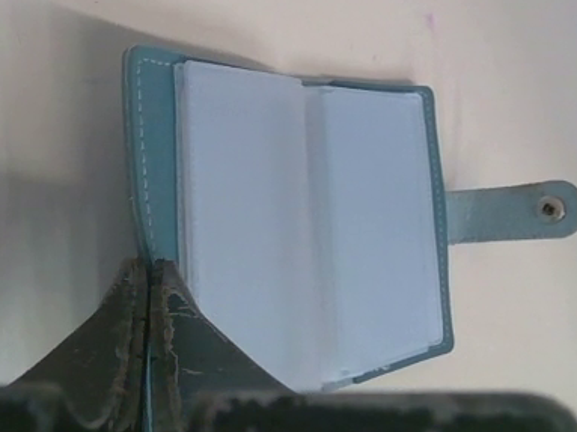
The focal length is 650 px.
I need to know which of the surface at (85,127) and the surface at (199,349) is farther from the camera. The surface at (85,127)
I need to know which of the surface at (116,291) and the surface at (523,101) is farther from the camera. The surface at (523,101)
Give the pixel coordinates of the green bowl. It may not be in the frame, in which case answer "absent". absent
